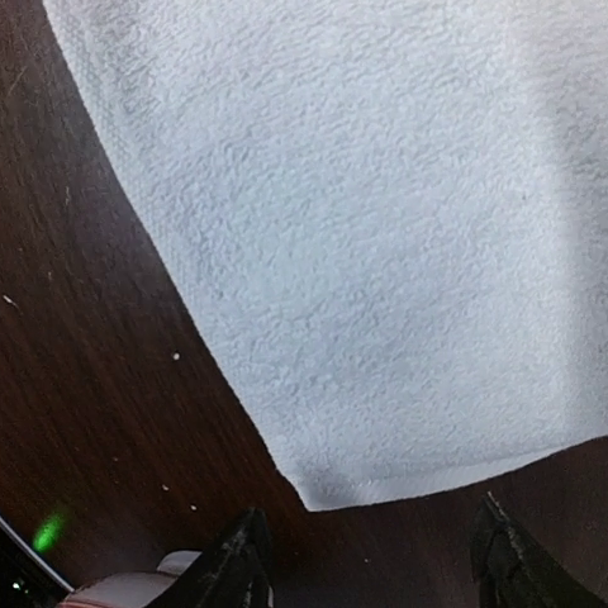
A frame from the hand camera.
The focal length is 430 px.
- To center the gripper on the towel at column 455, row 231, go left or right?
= right
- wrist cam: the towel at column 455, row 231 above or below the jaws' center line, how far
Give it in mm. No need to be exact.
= 66 up
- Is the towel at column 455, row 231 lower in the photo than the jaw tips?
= no
